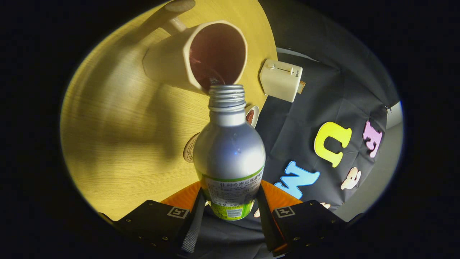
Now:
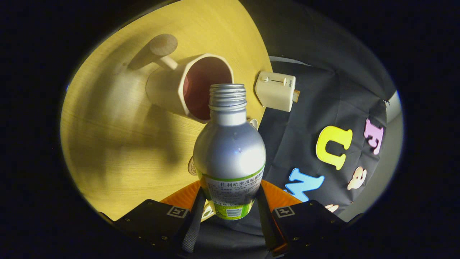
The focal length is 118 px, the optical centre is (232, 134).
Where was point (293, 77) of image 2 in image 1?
[300, 68]
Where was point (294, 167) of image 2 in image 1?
[291, 160]
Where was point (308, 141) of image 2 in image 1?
[307, 135]
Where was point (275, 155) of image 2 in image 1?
[273, 145]
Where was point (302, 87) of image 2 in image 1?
[307, 81]
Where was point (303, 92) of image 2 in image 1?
[307, 85]
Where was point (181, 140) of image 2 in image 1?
[178, 122]
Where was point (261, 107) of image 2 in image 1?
[263, 95]
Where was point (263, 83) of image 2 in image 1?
[269, 70]
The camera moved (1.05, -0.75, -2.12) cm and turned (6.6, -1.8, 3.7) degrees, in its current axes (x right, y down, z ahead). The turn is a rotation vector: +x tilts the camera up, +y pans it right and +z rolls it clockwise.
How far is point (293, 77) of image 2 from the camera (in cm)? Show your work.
In image 1: (300, 68)
Lens distortion: too large to triangulate
Depth by eye ≈ 35.4 cm
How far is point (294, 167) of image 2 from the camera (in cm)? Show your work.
In image 1: (291, 160)
Lens distortion: too large to triangulate
Depth by eye ≈ 65.6 cm
